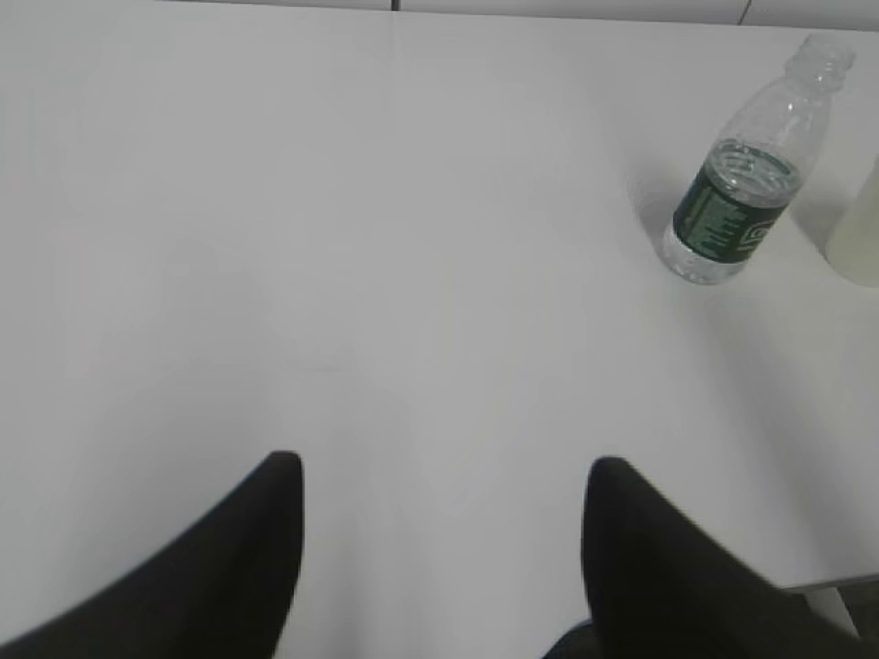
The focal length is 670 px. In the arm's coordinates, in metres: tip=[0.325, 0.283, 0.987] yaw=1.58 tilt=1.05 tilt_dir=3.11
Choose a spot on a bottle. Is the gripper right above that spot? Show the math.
Bottle: at (742, 172)
Where the gripper would land: below the image
Gap right in the image ~ 0.193 m
Gap up in the image ~ 0.277 m
Image right, in the arm's axes = (cos(yaw), sin(yaw)) = (cos(1.58), sin(1.58)) = (-0.009, 1.000)
Image up, in the arm's axes = (-sin(yaw), cos(yaw)) = (-1.000, -0.009)
Move = gap right * image right + gap up * image up = 0.193 * (-0.009, 1.000) + 0.277 * (-1.000, -0.009) = (-0.279, 0.191) m
New position = tip + move = (0.325, 0.283) + (-0.279, 0.191) = (0.046, 0.474) m
Length of the move = sqrt((-0.279)**2 + 0.191**2) = 0.338 m
Lined up (within 0.02 m)? 0.338 >= 0.02, so no
